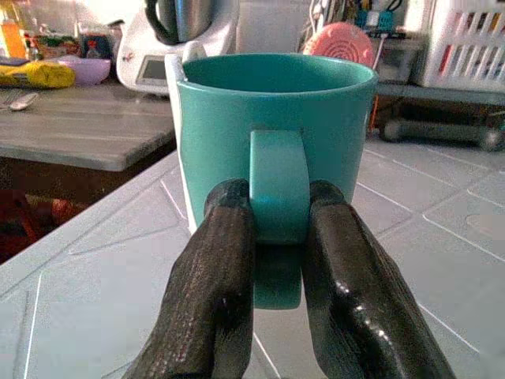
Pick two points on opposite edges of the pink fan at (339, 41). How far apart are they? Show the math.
True span ≈ 10.9 cm
Endpoints: (312, 36), (371, 47)
Apparent span = √((371 - 312)² + (47 - 36)²) = 60 px
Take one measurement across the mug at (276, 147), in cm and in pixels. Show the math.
True span ≈ 7.3 cm
Endpoints: (176, 135), (360, 158)
Apparent span = √((360 - 176)² + (158 - 135)²) = 185 px
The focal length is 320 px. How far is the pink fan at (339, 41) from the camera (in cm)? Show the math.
Depth = focal length × true span / apparent span = 320 × 10.9 / 60 = 58.1 cm
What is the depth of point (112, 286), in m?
0.204
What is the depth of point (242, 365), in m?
0.070
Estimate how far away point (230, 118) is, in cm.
9.8
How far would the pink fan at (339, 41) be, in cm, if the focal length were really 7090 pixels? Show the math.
Depth = focal length × true span / apparent span = 7090 × 10.9 / 60 = 1288.0 cm
